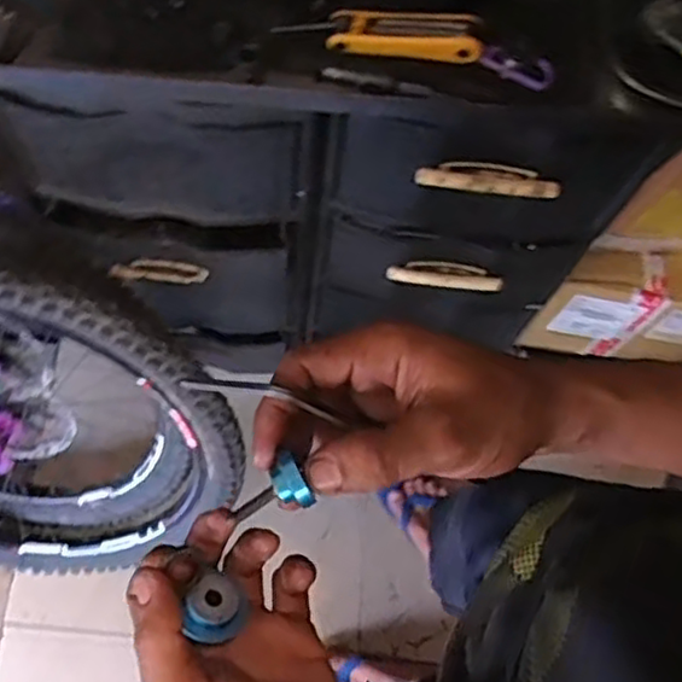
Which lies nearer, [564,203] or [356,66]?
[356,66]

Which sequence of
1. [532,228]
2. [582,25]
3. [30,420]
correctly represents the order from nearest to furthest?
[582,25], [532,228], [30,420]

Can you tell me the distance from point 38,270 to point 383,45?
1.553 ft

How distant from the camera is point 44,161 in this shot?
0.836m

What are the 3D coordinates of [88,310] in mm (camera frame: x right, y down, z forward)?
(-285, -35, 865)

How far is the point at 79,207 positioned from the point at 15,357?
0.363 metres

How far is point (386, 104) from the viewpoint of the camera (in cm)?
68.1

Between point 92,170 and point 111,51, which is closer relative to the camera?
point 111,51

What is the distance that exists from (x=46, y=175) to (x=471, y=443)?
0.699 metres

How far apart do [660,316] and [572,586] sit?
31.51 inches

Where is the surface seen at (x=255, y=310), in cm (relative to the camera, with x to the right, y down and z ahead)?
(-13.9, -5.0, 125.4)

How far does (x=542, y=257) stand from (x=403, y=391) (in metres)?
0.662

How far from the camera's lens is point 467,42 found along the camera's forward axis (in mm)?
689

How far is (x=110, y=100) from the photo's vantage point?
2.291 feet

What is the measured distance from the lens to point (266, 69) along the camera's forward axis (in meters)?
0.672

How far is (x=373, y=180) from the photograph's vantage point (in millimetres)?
843

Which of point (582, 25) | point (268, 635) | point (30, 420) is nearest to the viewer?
point (268, 635)

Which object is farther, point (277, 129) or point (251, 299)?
point (251, 299)

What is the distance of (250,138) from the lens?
749 mm

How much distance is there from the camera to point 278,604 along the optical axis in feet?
1.301

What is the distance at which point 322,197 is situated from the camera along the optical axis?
2.923ft

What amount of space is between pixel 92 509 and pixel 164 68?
2.703ft

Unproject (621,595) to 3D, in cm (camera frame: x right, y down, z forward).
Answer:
(12.7, 11.6, 37.3)
